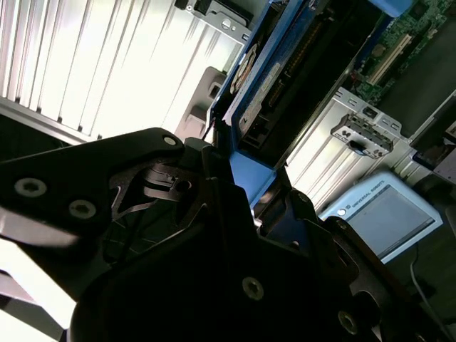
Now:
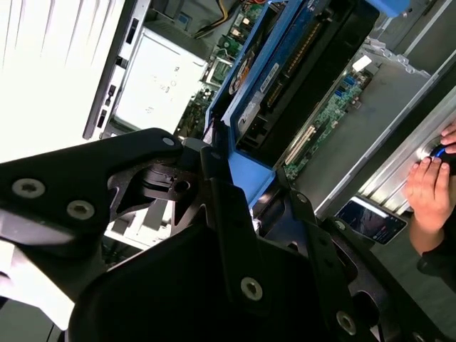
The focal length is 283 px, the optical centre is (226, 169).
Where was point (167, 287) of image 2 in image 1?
on the gripper
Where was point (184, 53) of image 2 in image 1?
out of view
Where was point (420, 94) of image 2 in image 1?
out of view
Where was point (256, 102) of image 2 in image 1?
moved
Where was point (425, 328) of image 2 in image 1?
on the gripper
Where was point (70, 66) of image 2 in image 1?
out of view
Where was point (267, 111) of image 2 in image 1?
moved
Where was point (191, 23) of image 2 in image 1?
out of view
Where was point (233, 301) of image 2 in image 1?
on the gripper
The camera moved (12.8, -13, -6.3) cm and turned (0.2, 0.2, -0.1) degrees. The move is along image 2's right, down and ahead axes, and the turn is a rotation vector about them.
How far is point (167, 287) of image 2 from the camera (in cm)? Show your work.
In image 1: it moves with the camera, so can't triangulate
Depth by eye ~ 6.4 cm
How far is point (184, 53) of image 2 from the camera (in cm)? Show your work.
In image 1: out of view, so can't triangulate
Depth by eye ~ 31.8 cm
